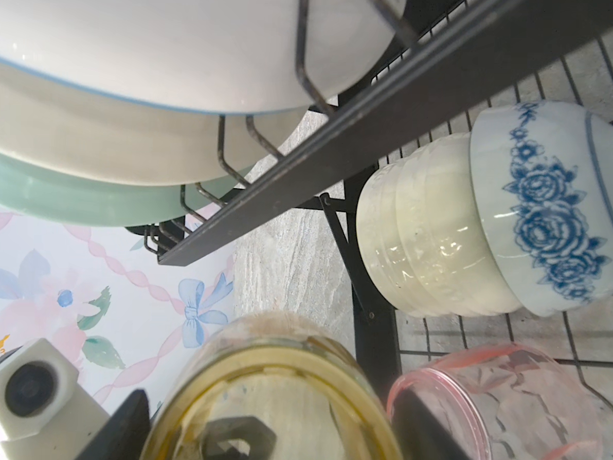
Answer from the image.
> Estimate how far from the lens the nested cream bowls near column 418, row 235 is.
213 mm
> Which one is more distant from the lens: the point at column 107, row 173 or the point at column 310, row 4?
The point at column 107, row 173
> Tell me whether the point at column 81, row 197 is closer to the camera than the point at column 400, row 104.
Nope
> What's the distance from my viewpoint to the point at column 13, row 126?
80 mm
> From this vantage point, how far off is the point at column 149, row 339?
705 mm
